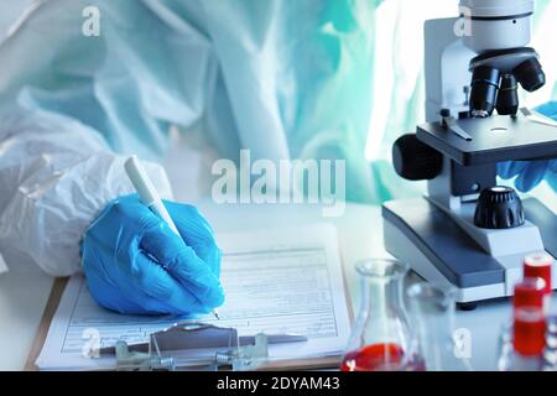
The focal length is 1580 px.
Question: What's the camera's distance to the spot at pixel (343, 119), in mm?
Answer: 1337 mm.

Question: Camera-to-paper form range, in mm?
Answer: 1124 mm.

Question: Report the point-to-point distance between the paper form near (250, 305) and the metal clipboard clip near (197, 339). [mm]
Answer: 83 mm.

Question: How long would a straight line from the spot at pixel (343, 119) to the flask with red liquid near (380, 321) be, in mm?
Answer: 369 mm.

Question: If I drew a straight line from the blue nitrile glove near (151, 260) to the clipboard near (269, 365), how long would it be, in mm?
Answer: 129 mm.

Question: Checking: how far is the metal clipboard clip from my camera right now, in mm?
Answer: 1050 mm.

